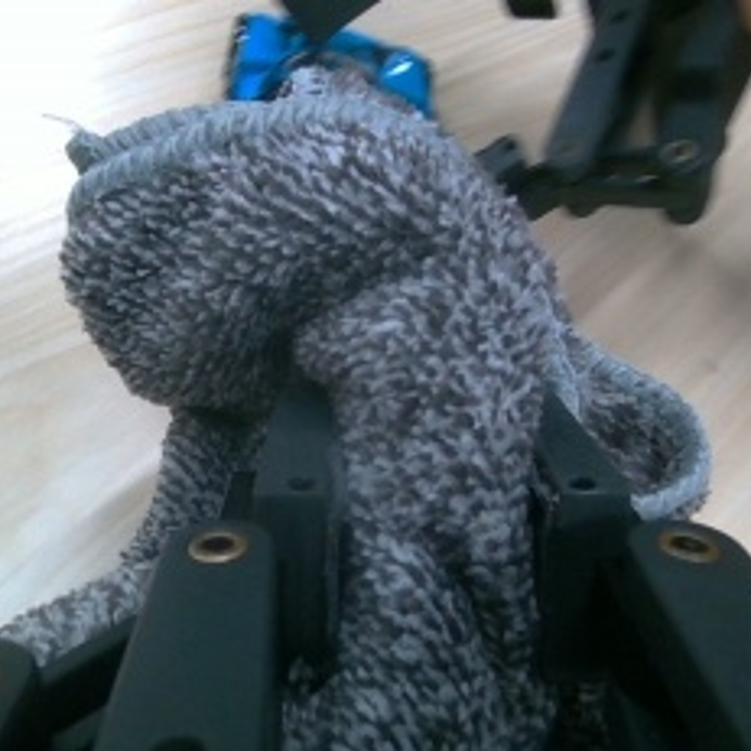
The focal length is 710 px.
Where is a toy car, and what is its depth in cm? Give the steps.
Location: (271, 47)
Edge pixels: (230, 55), (431, 72)
Span in the image = √((431 - 230)² + (72 - 55)²) = 202 px
True span ≈ 6.5 cm
Depth = focal length · true span / span in the image = 710 · 6.5 / 202 = 22.8 cm
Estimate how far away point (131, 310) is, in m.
0.098
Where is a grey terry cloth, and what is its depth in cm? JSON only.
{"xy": [297, 232], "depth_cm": 8.6}
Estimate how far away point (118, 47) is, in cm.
23.7
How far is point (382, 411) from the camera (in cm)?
8.3
